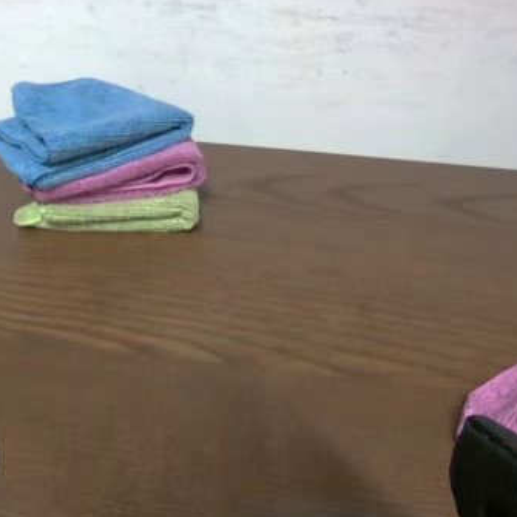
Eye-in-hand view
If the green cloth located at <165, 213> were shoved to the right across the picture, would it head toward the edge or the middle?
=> the middle
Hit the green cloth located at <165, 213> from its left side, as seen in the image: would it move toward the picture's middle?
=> yes
